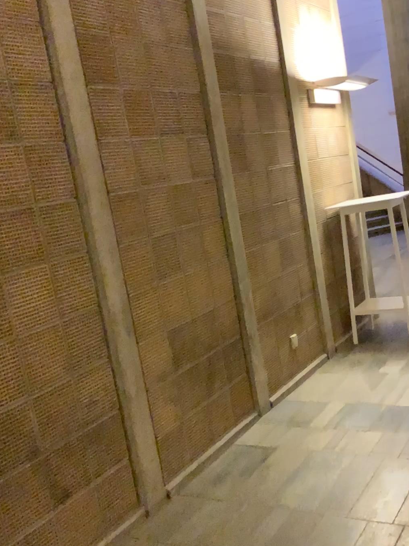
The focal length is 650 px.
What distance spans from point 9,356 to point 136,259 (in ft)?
3.07

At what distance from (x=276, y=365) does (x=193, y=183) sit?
1456mm

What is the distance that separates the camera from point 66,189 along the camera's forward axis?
2.88 m

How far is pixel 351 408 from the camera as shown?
4.02 m

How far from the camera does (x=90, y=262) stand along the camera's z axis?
297 centimetres

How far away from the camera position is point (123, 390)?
122 inches

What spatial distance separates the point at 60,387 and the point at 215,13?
2.60 meters

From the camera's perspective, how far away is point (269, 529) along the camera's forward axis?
2.81 meters

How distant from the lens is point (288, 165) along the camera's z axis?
16.1 ft

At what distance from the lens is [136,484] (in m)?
3.12

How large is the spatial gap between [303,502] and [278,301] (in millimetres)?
1795

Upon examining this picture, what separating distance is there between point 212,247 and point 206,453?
1.20 meters

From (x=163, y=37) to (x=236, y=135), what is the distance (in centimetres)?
85

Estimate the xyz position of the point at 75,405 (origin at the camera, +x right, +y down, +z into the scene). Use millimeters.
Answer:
(-565, 579, 2822)

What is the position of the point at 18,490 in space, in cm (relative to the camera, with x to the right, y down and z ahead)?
(-73, 85, 252)

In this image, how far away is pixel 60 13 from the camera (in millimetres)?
2874

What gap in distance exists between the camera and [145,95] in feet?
11.3

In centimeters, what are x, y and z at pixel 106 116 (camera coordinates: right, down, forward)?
(-48, -76, 315)
